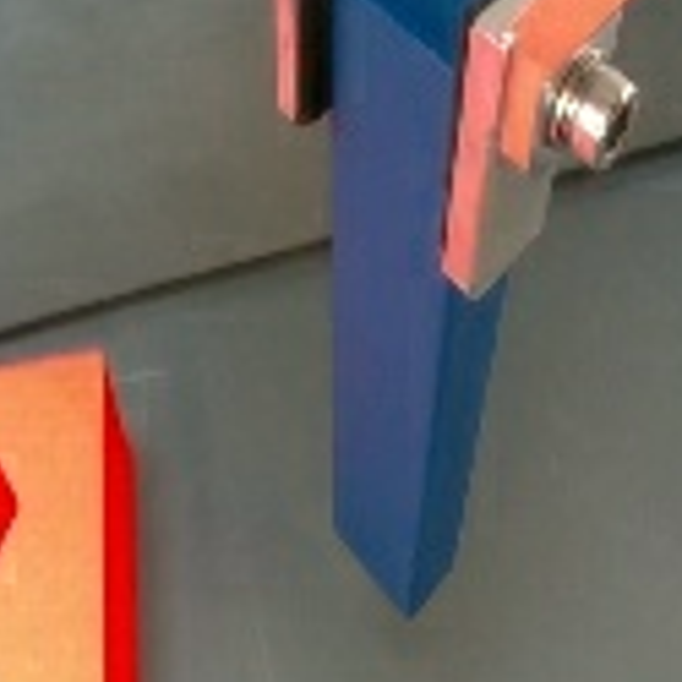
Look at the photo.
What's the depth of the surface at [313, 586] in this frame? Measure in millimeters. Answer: 304 millimeters
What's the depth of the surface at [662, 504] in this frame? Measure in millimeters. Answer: 318 millimeters
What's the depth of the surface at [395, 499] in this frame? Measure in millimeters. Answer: 221 millimeters
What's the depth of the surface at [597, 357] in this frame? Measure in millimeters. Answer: 349 millimeters
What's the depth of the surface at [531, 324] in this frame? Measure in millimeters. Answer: 357 millimeters
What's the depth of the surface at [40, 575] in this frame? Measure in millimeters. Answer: 251 millimeters
